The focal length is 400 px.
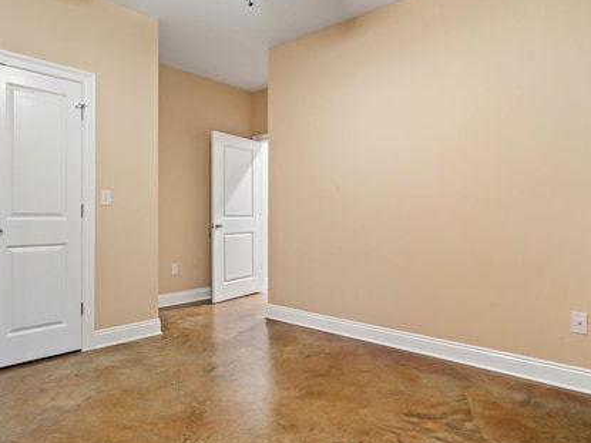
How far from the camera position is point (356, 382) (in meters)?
2.59

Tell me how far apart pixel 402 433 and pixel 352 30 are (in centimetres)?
312

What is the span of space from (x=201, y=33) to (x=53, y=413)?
3.30 m

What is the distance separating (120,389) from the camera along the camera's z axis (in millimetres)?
2395

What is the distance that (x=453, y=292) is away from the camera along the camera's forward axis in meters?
3.02

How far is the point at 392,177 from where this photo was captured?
10.9 feet

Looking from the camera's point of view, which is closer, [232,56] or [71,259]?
[71,259]

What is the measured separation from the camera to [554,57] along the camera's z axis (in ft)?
8.53

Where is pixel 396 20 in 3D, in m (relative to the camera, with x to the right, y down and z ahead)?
(0.81, -1.63, 3.26)

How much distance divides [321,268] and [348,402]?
5.19 feet

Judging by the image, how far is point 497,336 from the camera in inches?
112

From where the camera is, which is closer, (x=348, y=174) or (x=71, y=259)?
(x=71, y=259)

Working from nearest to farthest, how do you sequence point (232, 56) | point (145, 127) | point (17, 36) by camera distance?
point (17, 36)
point (145, 127)
point (232, 56)

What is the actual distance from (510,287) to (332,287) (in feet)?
4.75

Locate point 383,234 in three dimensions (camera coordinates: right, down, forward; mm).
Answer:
(731, 107, 3375)

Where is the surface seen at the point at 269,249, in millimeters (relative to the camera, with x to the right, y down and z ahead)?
(-273, 296, 4120)

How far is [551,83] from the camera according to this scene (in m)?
2.61

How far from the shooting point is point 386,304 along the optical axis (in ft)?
11.0

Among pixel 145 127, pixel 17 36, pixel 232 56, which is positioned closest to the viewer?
pixel 17 36

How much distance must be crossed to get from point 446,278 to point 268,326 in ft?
5.54

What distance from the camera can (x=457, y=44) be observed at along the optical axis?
2.97m

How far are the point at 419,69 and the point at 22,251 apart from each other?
325cm

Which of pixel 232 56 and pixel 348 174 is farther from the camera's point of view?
pixel 232 56
